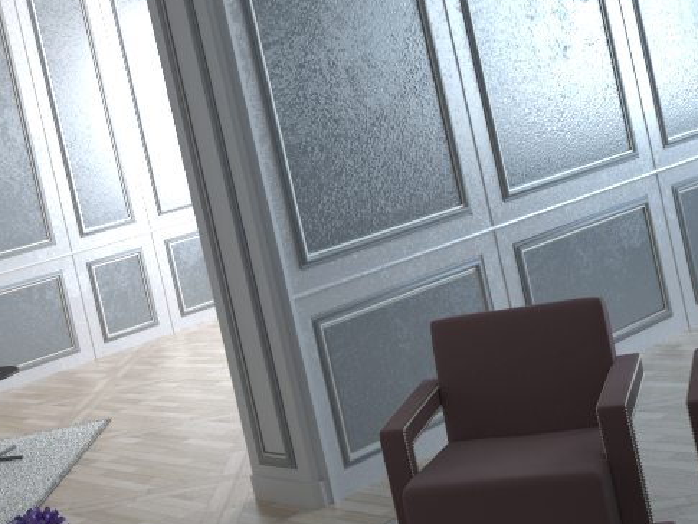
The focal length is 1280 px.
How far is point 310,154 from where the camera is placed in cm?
413

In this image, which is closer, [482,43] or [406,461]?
[406,461]

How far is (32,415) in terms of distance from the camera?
6.45 metres

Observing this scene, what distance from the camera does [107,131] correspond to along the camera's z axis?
25.6 ft

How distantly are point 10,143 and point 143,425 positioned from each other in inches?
95.5

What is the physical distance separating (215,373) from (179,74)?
2738mm

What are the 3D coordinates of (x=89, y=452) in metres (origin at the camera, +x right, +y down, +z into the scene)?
(-1.10, 0.81, 5.43)

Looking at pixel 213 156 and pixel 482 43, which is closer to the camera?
pixel 213 156

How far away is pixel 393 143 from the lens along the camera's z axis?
14.4ft

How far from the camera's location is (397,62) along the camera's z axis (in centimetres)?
442

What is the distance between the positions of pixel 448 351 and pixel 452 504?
1.81ft

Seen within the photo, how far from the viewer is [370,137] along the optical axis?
170 inches

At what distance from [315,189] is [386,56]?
0.58 m

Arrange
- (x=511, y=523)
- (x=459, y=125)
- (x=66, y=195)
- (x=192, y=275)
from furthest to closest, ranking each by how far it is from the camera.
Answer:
1. (x=192, y=275)
2. (x=66, y=195)
3. (x=459, y=125)
4. (x=511, y=523)

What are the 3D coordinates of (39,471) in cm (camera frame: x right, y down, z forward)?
(-127, 86, 524)

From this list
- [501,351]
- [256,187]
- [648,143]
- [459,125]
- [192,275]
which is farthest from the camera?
[192,275]

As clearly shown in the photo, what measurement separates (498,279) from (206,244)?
113 cm

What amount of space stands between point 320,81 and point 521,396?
137 cm

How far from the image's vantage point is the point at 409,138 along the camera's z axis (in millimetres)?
4436

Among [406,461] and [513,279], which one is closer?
[406,461]

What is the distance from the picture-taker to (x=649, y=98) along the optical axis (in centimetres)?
537

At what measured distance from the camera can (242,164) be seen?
3967mm

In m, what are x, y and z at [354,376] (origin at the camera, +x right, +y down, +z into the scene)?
(0.02, 0.37, 4.21)
